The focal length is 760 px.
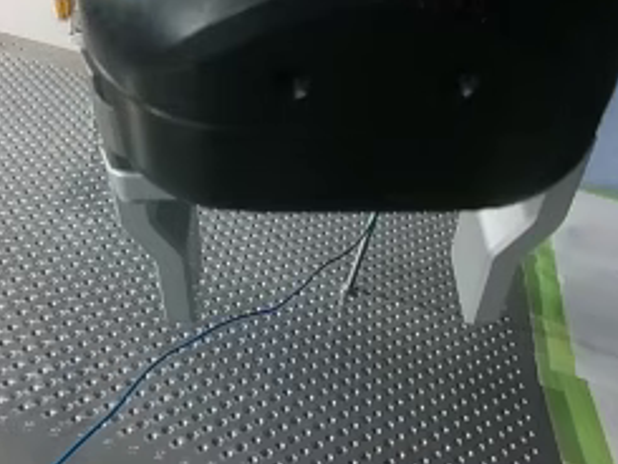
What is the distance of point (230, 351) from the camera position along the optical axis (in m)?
0.676

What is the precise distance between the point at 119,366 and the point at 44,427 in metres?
0.086

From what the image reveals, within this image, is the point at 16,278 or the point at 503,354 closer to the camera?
the point at 16,278

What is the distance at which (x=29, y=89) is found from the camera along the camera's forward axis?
0.976 meters

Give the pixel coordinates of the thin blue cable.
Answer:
(142, 374)

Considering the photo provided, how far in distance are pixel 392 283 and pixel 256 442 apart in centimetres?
28.2

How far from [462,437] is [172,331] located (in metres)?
0.270

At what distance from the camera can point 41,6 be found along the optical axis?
1550 millimetres

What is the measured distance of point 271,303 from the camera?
29.24 inches

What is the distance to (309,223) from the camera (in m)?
0.878

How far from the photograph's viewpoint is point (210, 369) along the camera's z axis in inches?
25.60

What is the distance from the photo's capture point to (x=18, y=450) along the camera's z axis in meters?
0.537

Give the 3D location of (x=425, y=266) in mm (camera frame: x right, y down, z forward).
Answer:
(130, 38, 864)

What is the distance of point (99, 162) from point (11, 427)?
0.397 metres

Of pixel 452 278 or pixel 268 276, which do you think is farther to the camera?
pixel 452 278

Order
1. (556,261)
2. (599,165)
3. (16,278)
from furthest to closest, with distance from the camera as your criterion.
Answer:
(599,165) > (556,261) > (16,278)

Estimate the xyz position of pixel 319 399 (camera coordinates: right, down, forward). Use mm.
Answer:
(9, 145, 654)

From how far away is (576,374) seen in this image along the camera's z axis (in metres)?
0.772
